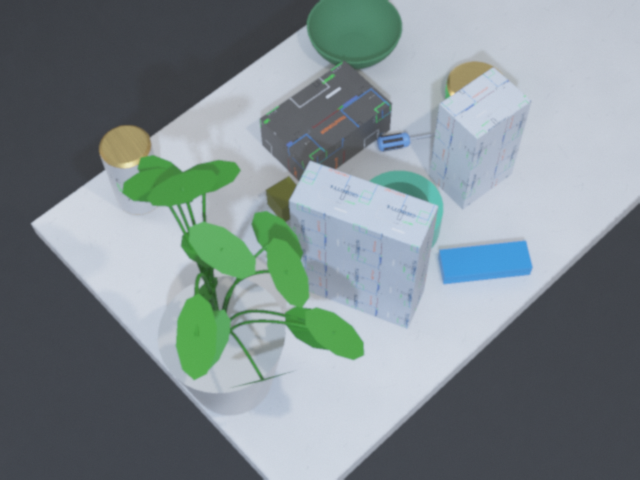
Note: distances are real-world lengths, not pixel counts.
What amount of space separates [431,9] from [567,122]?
0.922 ft

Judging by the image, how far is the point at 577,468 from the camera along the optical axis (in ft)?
6.154

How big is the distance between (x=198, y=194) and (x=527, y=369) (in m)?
1.197

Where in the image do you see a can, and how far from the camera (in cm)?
[124, 162], 128.6 cm

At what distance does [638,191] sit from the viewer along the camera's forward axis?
139.8 cm

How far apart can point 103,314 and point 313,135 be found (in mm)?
843

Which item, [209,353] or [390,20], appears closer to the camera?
[209,353]

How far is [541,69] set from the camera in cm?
150.5

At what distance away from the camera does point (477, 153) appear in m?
1.277

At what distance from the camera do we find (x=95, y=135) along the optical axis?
2.261 m

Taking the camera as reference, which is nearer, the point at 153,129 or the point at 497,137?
the point at 497,137

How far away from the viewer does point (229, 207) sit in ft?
4.574

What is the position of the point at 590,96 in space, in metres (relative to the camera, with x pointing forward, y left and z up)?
(1.479, -0.390, 0.207)

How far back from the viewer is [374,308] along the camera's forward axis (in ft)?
4.231

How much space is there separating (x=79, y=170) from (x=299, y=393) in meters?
1.128

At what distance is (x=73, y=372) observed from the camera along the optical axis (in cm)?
198.2

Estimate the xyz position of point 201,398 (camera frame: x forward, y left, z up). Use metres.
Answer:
(1.176, 0.136, -0.182)

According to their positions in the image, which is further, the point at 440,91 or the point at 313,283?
the point at 440,91
